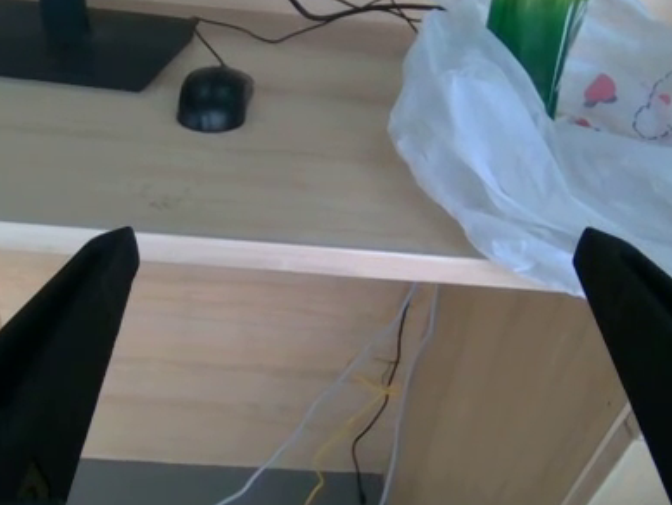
Report the depth value at the point at (405, 431). Give it in cm. Return JSON.

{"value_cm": 92.1}

which one is more distant the point at (610, 469) or the point at (436, 159)
Return JSON.

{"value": "point at (610, 469)"}

Compare the depth of the point at (436, 455) and the point at (133, 217). Which is farther? Return JSON.

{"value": "point at (436, 455)"}

What's the depth to the point at (21, 289) (cm)? Return JSON.

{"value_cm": 84.4}

Say the depth of the point at (329, 248). Give it in cm. Return JSON.

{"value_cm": 29.3}

Any idea how far the point at (436, 159) is from the point at (610, 469) (cm)? Return JSON.

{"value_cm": 27.1}

